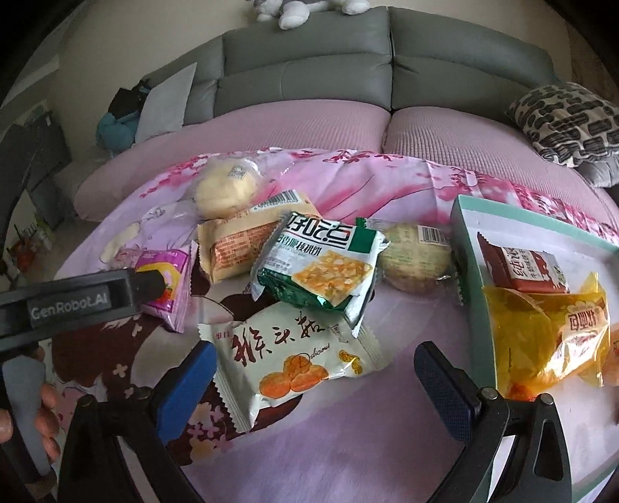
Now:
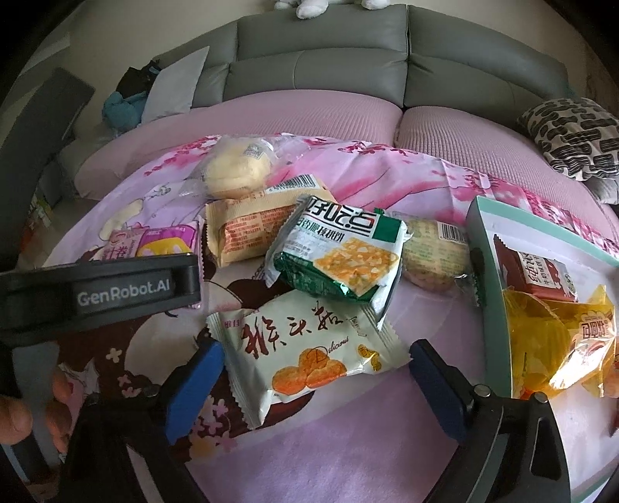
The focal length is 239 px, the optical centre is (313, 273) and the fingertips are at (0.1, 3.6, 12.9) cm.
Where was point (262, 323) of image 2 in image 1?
[250, 333]
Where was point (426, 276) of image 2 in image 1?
[407, 280]
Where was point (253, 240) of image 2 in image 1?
[242, 257]
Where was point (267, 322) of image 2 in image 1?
[254, 332]
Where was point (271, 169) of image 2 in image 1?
[255, 188]
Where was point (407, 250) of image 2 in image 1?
[386, 257]
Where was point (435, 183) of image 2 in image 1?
[420, 186]
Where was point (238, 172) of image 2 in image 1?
[225, 193]
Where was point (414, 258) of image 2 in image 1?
[393, 264]
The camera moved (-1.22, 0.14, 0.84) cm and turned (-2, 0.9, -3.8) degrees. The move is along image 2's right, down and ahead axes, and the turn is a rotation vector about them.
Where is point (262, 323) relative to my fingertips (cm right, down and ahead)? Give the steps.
Same point in image 1: (250, 333)
Lens distortion: too large to triangulate
Depth ≈ 10.9 cm
Right of the camera = (x - centre x) × depth / focal length = (262 - 313) × 10.9 / 239 = -2.3 cm
Down from the camera = (y - centre y) × depth / focal length = (323 - 273) × 10.9 / 239 = 2.3 cm
From the fingertips = (right, down, depth) - fingertips = (-2.3, 2.3, 10.9) - (0.1, 3.6, 12.9) = (-2.4, -1.3, -2.0) cm
If I closed now, would that point be between the fingertips? maybe
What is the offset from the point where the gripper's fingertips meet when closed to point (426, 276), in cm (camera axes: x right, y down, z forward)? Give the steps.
Same point in image 1: (407, 280)
Lens distortion: too large to triangulate
Depth ≈ 12.7 cm
Right of the camera ≈ 6.6 cm
Down from the camera ≈ 0.2 cm
From the fingertips = (right, down, depth) - fingertips = (6.6, 0.2, 12.7) - (0.1, 3.6, 12.9) = (6.5, -3.4, -0.2) cm
If I closed now, would that point be between the fingertips? no
